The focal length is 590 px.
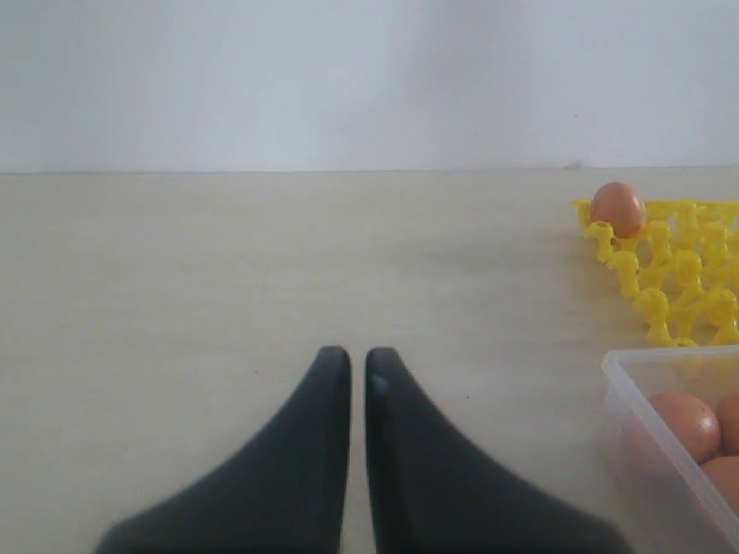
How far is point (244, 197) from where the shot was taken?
0.619 meters

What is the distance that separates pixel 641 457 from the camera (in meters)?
0.315

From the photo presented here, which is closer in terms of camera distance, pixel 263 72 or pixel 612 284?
pixel 612 284

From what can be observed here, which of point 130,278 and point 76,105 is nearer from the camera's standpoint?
point 130,278

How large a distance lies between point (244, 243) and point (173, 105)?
196 mm

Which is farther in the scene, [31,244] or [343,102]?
[343,102]

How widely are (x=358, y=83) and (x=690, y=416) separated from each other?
1.516 feet

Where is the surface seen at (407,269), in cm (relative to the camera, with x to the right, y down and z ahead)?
(3.3, -0.6, 50.8)

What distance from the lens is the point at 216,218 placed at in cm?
57.9

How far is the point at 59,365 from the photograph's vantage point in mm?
401

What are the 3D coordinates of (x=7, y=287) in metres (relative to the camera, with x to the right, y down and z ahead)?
(-0.285, 0.008, 0.469)

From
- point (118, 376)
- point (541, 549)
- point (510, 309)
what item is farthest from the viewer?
point (510, 309)

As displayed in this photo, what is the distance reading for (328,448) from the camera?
8.1 centimetres

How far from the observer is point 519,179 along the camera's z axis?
689 millimetres

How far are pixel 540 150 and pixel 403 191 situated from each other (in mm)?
192

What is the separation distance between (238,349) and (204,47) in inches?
13.35

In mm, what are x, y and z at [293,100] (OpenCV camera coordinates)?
(-82, -192, 635)

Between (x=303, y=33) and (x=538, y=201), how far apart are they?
30.4 centimetres

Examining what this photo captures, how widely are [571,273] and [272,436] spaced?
46.7 centimetres

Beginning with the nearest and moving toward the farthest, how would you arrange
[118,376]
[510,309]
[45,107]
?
1. [118,376]
2. [510,309]
3. [45,107]

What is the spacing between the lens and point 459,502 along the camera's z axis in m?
0.064

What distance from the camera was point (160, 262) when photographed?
0.509m

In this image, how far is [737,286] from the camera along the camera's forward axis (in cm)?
45.3
